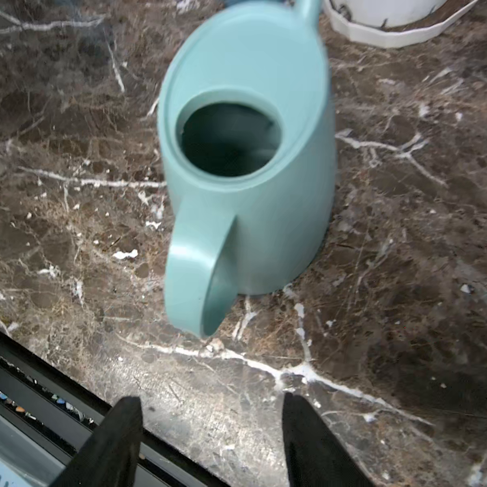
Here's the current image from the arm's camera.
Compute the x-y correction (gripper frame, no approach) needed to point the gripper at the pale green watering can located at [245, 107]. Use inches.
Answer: It's 0.7 in right and 3.4 in up.
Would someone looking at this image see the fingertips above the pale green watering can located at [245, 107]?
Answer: No.
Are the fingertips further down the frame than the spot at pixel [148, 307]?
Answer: Yes.
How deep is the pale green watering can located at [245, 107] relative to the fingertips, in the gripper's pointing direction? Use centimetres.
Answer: About 8.8 cm along the axis.
